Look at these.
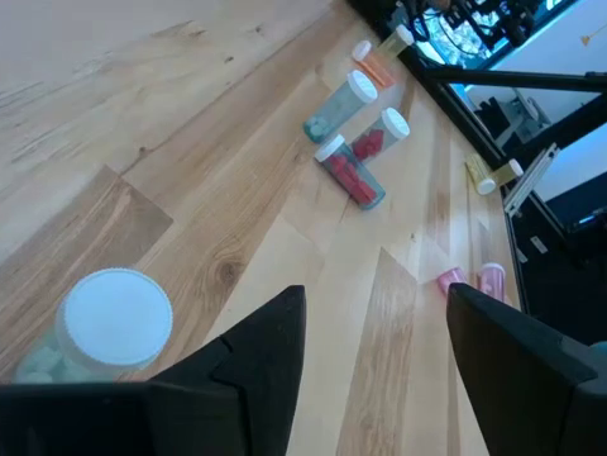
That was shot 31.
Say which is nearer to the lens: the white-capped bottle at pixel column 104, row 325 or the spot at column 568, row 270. the white-capped bottle at pixel column 104, row 325
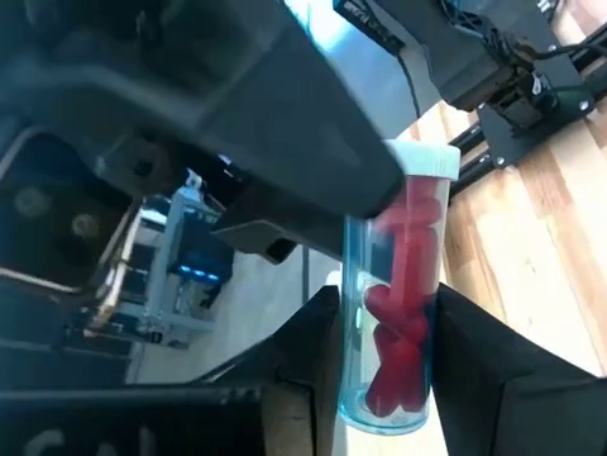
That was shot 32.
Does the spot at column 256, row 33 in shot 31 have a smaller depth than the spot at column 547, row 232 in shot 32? yep
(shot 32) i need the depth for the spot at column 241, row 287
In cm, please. ~335.3 cm
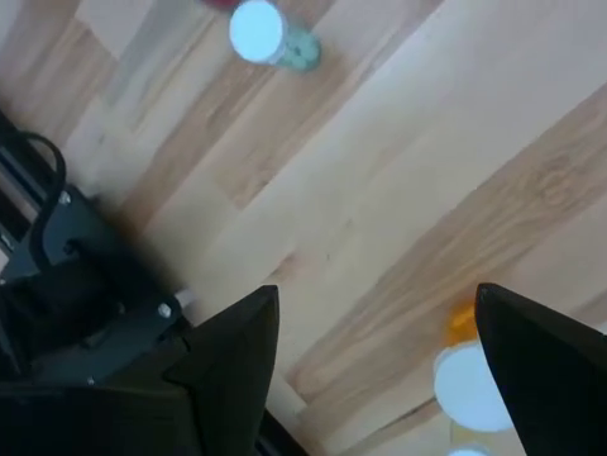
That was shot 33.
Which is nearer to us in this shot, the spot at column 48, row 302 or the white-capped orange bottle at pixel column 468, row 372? the white-capped orange bottle at pixel column 468, row 372
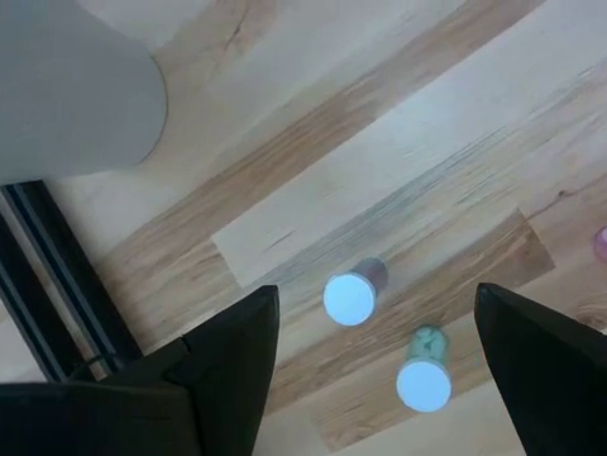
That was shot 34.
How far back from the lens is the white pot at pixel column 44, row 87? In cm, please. ~20.5 cm
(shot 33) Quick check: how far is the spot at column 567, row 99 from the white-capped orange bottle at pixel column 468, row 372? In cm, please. ~14.7 cm
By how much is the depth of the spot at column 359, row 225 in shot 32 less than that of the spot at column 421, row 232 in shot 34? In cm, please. 16.1 cm
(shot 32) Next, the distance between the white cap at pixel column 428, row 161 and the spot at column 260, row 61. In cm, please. ~3.8 cm
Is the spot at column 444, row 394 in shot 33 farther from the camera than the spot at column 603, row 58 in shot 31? nope
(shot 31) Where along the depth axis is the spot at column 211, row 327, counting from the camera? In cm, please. ~19.5 cm
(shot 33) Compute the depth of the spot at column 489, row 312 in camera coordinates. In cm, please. ~9.4 cm
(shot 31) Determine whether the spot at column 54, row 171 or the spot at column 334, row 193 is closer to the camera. the spot at column 54, row 171
